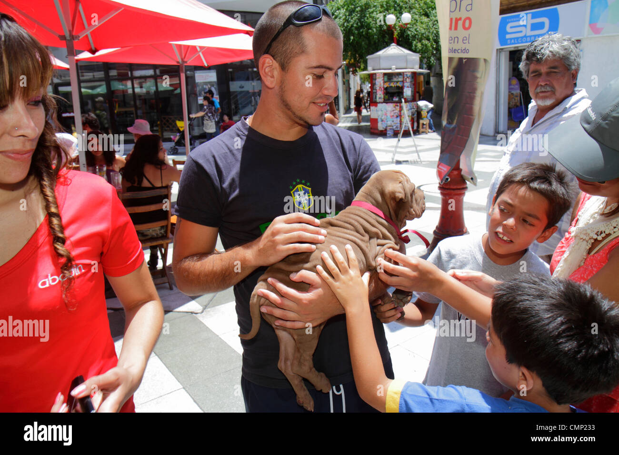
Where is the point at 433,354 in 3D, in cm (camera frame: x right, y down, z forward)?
(72, 74, 241)

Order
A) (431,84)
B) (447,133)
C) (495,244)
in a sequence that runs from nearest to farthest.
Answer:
(495,244) < (447,133) < (431,84)

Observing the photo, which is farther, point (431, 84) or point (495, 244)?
point (431, 84)

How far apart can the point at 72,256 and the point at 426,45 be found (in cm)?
2509

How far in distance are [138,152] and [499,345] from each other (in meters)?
5.45

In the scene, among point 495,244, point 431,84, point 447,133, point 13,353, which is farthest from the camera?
point 431,84

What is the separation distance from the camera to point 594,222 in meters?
1.77

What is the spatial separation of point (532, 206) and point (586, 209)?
0.77 ft

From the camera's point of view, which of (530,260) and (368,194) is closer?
(368,194)

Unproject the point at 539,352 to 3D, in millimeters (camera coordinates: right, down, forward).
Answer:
(723, 395, 1311)

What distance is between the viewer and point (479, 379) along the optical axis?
212 cm

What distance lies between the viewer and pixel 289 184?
5.96 ft

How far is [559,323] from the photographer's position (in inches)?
51.3

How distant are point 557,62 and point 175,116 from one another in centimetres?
1946

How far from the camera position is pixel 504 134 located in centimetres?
1848

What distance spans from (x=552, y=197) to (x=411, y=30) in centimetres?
2384

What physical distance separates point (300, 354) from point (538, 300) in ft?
2.93

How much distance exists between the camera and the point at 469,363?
2148 mm

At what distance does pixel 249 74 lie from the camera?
69.1ft

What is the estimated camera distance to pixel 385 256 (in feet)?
5.66

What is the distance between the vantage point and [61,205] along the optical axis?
4.73 feet

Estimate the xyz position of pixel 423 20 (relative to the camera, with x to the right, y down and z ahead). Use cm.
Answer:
(638, -1160, 2330)
